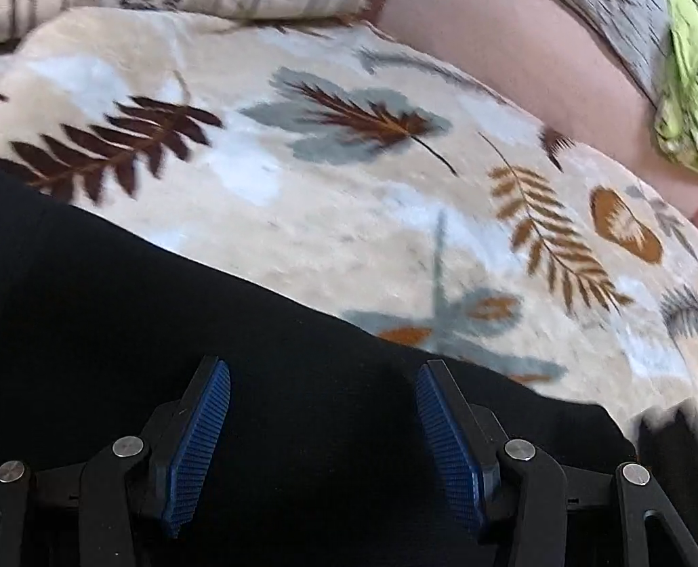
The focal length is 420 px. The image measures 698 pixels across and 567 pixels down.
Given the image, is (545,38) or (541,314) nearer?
(541,314)

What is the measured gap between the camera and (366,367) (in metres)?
0.14

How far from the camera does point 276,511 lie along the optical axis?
10.2cm

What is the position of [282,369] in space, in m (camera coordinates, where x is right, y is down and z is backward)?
(-0.020, 0.027, -0.126)

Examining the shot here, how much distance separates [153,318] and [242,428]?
0.04m

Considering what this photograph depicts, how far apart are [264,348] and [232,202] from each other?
8.8 cm

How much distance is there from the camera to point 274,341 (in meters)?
0.13

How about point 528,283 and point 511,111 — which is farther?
point 511,111

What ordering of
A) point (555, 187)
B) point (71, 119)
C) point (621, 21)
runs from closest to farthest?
1. point (71, 119)
2. point (555, 187)
3. point (621, 21)

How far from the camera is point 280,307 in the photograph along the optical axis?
13.9 centimetres

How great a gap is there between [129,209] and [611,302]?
31.4 cm

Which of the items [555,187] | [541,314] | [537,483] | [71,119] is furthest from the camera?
[555,187]

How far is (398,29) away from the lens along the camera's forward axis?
1.622 feet

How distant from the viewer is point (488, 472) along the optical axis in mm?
72

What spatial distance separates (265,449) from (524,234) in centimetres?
23.4

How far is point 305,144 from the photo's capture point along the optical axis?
235 mm

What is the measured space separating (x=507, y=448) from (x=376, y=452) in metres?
0.05

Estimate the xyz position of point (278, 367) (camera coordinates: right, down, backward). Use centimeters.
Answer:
(-2.2, 2.6, -12.5)

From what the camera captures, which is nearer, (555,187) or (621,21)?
(555,187)

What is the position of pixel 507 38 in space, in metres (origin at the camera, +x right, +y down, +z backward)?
(0.223, -0.331, -0.471)

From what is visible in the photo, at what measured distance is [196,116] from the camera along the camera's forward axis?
0.21 m

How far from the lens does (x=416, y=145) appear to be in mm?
269

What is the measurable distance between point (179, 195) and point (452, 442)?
0.511ft
